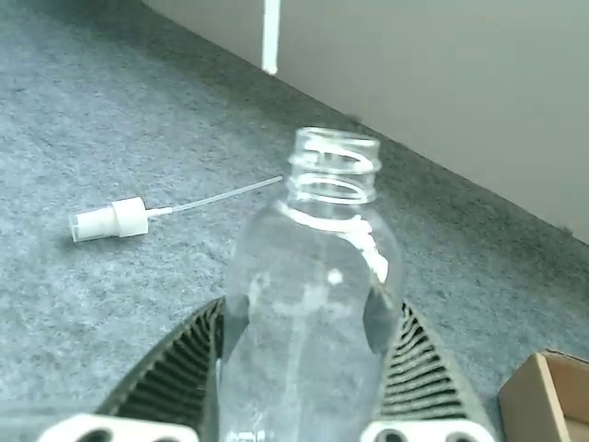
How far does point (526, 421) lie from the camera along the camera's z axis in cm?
20.0

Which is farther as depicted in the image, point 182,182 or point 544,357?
point 182,182

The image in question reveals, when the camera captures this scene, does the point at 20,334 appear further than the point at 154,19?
No

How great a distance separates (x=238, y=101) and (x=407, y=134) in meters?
0.187

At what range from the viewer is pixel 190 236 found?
272 mm

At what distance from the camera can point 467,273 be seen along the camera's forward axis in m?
0.314

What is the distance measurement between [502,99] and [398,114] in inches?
4.16

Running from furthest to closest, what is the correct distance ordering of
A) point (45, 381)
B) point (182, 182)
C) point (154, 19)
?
point (154, 19) → point (182, 182) → point (45, 381)

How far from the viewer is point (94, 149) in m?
0.317

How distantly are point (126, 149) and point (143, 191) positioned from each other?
0.180 ft

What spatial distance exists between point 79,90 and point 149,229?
198 mm

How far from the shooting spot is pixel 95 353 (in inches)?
7.77

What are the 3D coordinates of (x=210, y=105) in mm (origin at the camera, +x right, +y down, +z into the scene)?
(-96, -118, 421)

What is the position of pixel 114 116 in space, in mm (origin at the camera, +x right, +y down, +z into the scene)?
(-165, -91, 362)

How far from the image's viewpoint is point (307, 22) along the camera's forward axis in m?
0.476

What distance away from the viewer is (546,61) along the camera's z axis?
357 mm

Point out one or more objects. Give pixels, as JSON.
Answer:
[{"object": "clear bottle", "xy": [313, 296]}]

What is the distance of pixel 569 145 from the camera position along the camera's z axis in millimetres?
372
